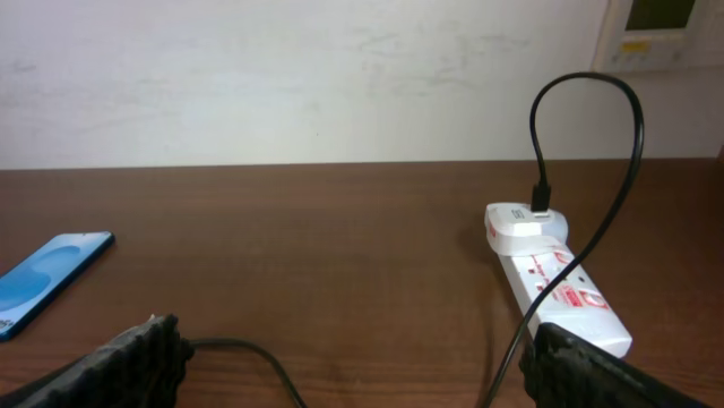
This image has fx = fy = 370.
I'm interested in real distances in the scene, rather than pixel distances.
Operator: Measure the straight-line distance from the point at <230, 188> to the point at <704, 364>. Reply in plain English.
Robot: The distance separating the point at <230, 188> and the point at <704, 364> is roughly 56.0 centimetres.
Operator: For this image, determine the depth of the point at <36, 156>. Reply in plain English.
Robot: The distance between the lens and the point at <36, 156> is 65.2 centimetres.
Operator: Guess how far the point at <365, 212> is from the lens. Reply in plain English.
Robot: The depth of the point at <365, 212> is 48.7 centimetres.
